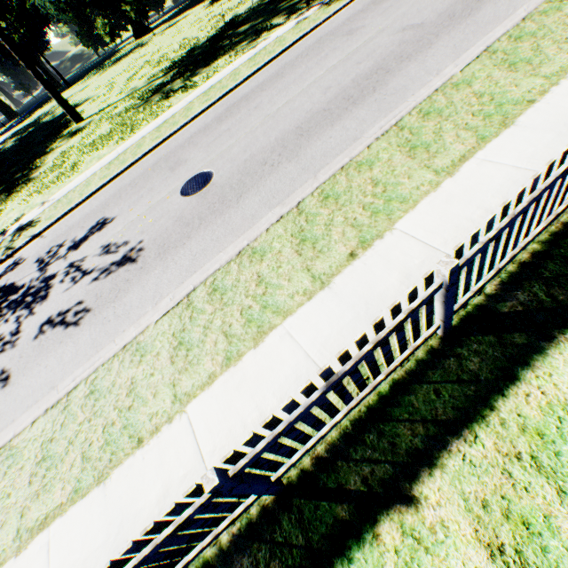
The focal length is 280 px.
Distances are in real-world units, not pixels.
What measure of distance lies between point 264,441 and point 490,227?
2.68 meters

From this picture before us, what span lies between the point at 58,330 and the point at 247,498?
244 inches

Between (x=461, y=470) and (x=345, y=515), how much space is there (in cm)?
115

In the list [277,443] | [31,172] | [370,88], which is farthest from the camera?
[31,172]

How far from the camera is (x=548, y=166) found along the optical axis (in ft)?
8.19

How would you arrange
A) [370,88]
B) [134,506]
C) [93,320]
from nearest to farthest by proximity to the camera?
1. [134,506]
2. [93,320]
3. [370,88]

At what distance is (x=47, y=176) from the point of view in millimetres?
16531

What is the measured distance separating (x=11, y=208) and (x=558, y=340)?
72.5ft

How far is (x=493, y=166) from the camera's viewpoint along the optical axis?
4.25m

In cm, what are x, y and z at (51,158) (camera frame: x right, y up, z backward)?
(-1574, 852, -1927)

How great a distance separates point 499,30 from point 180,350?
32.0 feet

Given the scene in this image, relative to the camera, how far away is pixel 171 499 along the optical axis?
331 cm

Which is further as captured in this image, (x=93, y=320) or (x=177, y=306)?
(x=93, y=320)

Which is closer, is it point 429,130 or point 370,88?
point 429,130

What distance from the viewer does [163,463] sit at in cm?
360

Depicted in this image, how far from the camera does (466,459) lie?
2592 mm

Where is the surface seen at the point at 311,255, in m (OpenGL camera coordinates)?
(0.46, 0.47, -4.64)

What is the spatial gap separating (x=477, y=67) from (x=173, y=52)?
28.8 meters

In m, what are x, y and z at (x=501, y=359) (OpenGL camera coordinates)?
(2.24, -0.78, -2.92)

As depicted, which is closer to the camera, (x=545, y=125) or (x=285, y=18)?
(x=545, y=125)

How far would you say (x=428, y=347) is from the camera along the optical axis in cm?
326

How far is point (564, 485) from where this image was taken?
228 cm

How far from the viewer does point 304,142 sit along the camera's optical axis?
279 inches
